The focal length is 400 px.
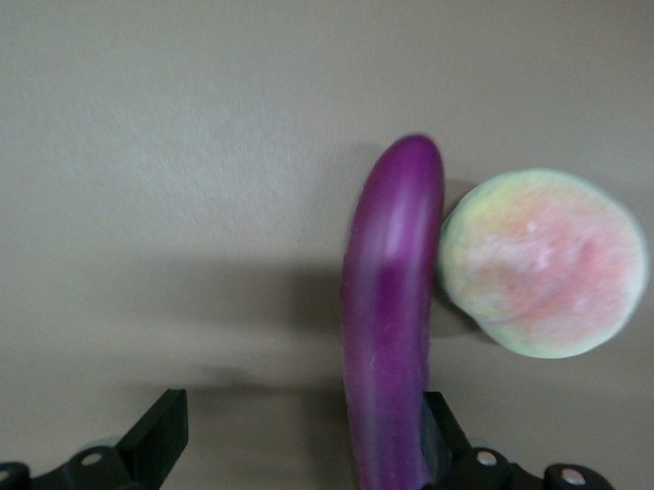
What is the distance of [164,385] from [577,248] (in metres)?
0.19

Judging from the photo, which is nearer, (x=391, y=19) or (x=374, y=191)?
(x=374, y=191)

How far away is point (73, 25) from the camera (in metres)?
0.17

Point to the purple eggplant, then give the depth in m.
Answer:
[387, 306], 0.165 m

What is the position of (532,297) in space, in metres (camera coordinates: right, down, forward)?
(0.075, 0.018, 0.146)

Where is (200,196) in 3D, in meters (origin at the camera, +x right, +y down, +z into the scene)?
(-0.060, -0.025, 0.185)

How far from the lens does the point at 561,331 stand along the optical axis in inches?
5.89

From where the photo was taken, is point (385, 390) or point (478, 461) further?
point (385, 390)

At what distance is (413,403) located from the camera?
0.556 feet

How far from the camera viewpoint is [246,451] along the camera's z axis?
196 millimetres

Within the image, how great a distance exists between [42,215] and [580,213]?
22.2 centimetres

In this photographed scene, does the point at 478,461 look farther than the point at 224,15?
No

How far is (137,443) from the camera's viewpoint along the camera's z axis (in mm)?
114

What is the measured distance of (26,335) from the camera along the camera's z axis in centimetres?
17.7

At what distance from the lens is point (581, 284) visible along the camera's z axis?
0.467 ft

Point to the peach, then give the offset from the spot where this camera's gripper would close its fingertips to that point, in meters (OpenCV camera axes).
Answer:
(541, 263), offset (0.087, -0.057, -0.022)

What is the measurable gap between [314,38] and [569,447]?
0.26 metres

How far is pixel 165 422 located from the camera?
13.0 cm

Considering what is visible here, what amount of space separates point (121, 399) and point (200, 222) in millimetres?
92
